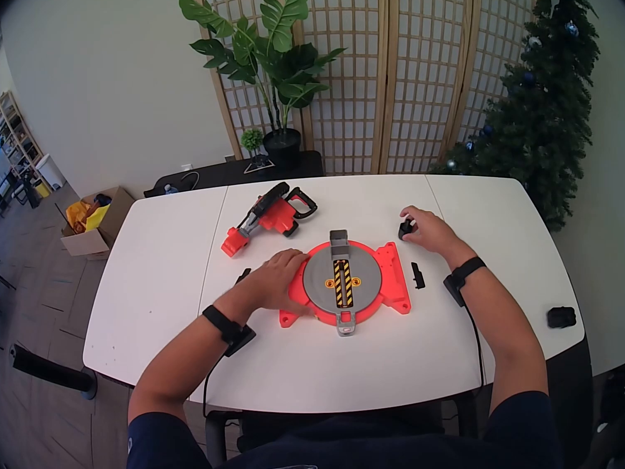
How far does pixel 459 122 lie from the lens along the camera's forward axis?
3.706ft

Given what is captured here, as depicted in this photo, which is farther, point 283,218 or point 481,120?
point 481,120

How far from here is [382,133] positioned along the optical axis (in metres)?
1.207

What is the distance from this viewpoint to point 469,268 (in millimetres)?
375

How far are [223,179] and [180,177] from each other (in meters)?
0.339

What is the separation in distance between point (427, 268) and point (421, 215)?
0.122 m

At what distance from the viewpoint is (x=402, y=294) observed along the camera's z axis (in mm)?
454

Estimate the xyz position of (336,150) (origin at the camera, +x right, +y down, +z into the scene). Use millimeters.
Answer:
(131, -457, 1327)

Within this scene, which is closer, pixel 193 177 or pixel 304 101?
pixel 304 101

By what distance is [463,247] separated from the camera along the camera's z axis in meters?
0.409

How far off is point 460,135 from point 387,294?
1216 mm

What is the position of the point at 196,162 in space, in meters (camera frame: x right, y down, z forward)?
(-0.730, -0.456, 1.442)

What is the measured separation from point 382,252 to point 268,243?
263 millimetres

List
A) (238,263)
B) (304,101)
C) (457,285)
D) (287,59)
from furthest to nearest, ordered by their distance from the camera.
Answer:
(304,101) → (287,59) → (238,263) → (457,285)

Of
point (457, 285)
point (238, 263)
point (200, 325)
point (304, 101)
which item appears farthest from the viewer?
point (304, 101)

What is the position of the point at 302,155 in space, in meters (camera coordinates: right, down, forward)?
(-0.050, -0.393, 1.217)

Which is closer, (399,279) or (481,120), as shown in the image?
(399,279)

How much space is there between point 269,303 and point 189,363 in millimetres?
172

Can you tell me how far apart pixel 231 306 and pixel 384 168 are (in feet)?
4.119

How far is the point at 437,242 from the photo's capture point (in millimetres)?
445

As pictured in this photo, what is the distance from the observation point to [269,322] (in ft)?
1.569

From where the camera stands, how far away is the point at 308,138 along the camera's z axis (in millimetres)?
1279

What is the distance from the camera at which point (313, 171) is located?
1.255 metres
